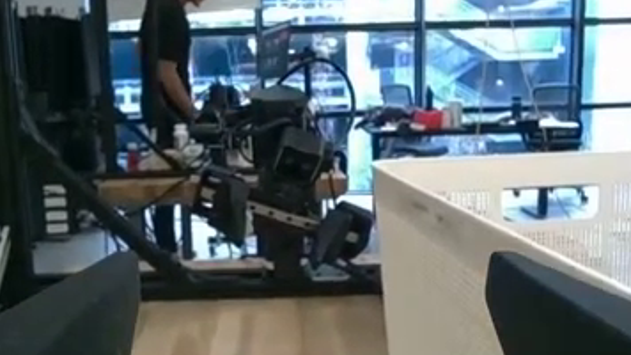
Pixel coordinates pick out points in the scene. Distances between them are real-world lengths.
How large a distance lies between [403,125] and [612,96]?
1.975 metres

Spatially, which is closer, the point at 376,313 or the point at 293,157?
the point at 293,157

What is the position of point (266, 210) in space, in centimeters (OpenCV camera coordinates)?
(-5.1, 3.4, 59.8)

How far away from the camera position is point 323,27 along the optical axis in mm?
4553

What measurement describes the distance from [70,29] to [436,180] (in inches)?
154.38

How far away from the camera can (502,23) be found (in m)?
4.623

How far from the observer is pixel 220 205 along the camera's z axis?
1.884ft

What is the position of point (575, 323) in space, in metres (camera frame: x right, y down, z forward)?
(0.037, 0.021, 0.084)

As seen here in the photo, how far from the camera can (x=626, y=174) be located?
0.476 metres

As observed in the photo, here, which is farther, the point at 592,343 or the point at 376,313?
the point at 376,313

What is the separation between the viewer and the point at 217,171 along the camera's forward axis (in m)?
0.576

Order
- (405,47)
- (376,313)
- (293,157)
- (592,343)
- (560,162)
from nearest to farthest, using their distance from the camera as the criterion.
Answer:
(592,343)
(560,162)
(293,157)
(376,313)
(405,47)

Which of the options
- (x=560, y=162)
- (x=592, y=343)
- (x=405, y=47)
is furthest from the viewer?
(x=405, y=47)

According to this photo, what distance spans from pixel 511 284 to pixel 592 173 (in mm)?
418

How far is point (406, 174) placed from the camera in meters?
0.452

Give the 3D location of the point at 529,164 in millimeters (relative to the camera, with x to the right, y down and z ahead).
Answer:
(170, -10, 476)

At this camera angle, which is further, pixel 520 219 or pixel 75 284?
pixel 520 219

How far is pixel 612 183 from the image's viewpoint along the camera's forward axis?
47.7cm

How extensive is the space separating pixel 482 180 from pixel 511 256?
383mm

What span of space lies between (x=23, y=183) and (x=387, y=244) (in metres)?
0.547

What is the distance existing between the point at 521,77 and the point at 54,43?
3.488 meters

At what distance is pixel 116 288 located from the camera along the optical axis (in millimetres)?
90

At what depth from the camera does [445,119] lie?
12.894 ft
